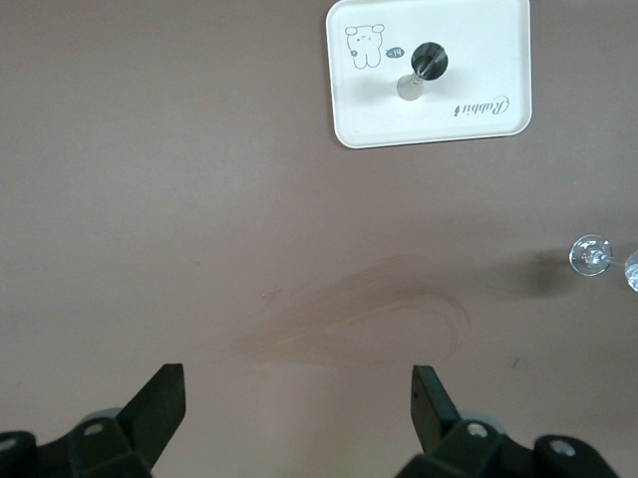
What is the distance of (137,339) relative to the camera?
2.145 ft

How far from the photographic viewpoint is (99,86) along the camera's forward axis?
0.599 m

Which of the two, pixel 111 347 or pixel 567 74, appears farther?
pixel 111 347

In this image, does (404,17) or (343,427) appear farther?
(343,427)

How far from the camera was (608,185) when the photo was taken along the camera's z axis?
62.3 cm

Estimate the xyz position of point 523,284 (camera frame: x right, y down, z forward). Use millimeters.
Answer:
(338, 69, 644)

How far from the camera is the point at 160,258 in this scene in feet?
2.086

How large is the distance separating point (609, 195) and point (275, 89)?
56.7 centimetres

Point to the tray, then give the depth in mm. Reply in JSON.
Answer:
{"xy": [478, 40], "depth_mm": 591}

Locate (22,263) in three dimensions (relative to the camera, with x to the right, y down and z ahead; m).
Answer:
(-0.497, 0.033, 0.634)

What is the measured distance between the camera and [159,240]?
0.632 metres

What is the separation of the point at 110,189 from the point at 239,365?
0.361 meters

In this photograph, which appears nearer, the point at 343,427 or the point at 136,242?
the point at 136,242

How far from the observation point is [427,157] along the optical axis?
2.021 ft

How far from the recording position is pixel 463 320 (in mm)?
652

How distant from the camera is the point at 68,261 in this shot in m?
0.635

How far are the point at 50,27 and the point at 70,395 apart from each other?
23.72 inches

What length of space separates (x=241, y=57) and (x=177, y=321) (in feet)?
1.443
